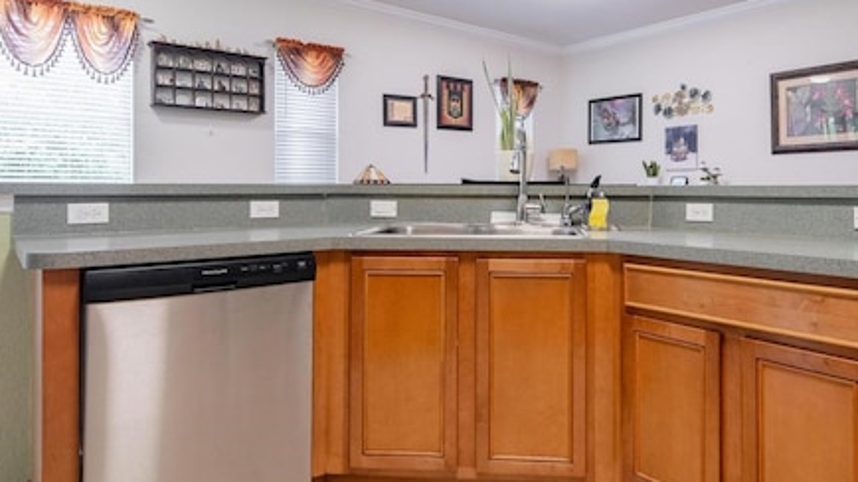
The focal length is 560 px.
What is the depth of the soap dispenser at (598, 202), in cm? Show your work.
Endpoints: (600, 174), (598, 231)
Real size ≈ 23.3 cm
Size in pixels = √((600 − 598)² + (231 − 174)²) = 57 px
Depth = focal length × real size ÷ size in pixels = 560 × 23.3 ÷ 57 = 228.9 cm
